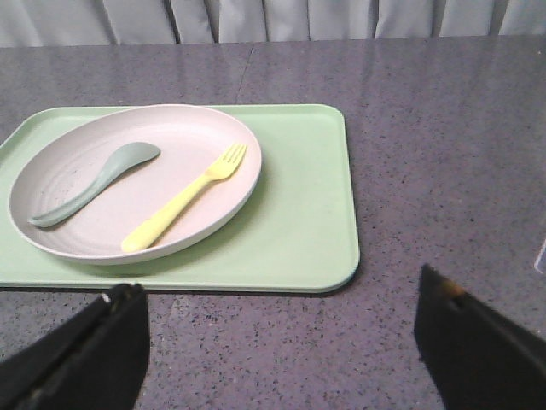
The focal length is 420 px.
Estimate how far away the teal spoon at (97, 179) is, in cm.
39.9
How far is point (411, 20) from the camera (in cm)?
65.6
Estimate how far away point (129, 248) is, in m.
0.341
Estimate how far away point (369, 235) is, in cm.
34.9
